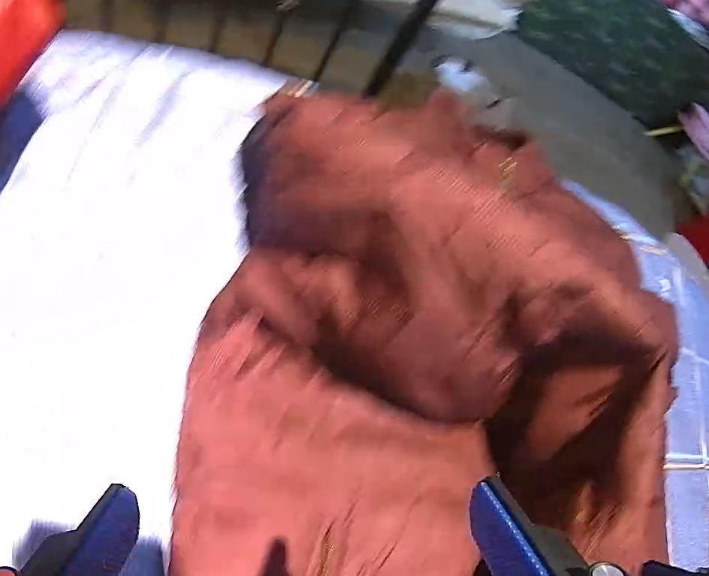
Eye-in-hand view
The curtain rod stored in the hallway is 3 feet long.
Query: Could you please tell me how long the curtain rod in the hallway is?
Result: The curtain rod in the hallway is 3 feet long.
Query: Between the point at (493, 50) and the point at (81, 478), what's the distance? (Unit: mm)
Result: About 2004 millimetres
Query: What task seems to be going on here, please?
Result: The gripper seems to be handling or folding a piece of fabric.
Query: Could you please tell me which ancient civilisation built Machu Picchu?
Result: Machu Picchu was built by the Inca civilisation.
Query: How far from the spot located at (22, 317) is the point at (373, 507)? (Unit: mm)
Result: About 248 millimetres
Query: Which of the point at (252, 377) and the point at (233, 537) is at the greater distance from the camera?
Result: The point at (252, 377)
Query: The point at (493, 50) or the point at (217, 322): which one is nearer the camera?
Result: The point at (217, 322)
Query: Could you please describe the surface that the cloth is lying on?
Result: The cloth is lying on a surface with a bright white covering.
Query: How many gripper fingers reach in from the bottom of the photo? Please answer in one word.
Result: Two
